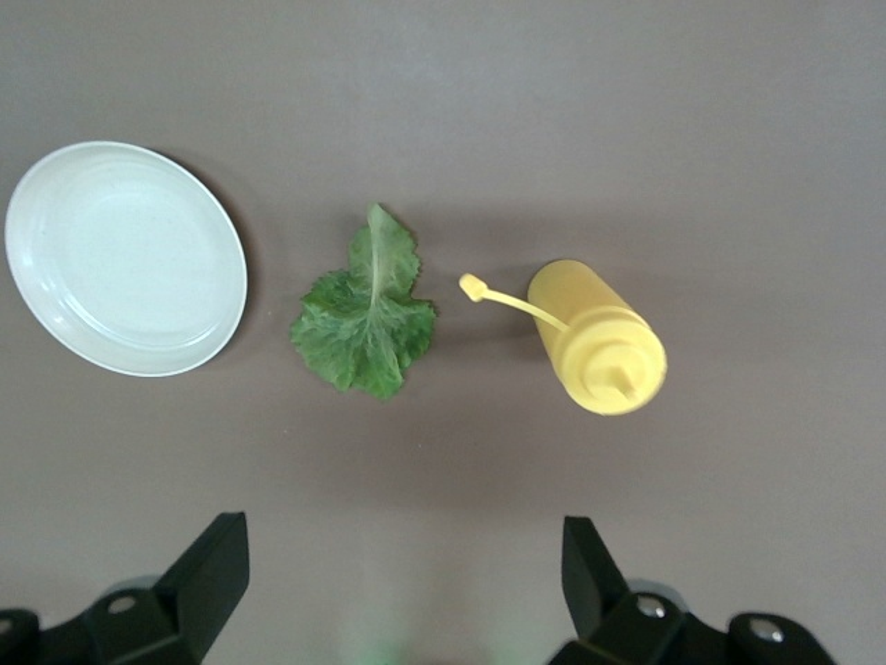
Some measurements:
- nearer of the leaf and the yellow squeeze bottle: The yellow squeeze bottle
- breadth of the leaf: 0.11 metres
